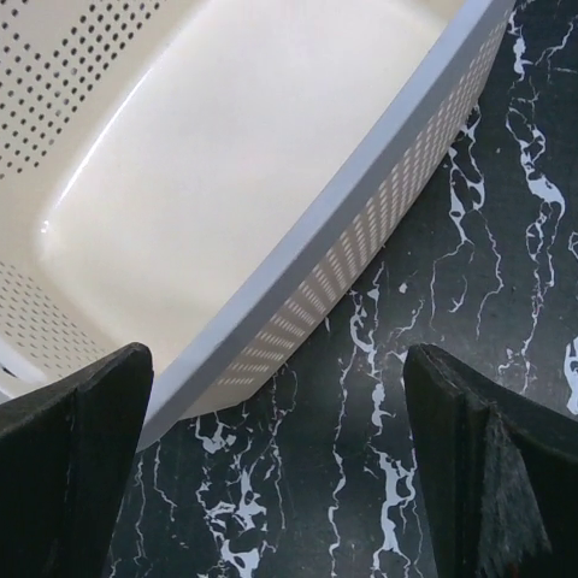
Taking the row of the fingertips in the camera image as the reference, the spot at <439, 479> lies below it.
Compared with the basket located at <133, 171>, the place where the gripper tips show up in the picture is lower.
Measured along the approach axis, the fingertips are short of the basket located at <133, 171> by 0.265 meters.
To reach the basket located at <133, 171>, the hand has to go left.
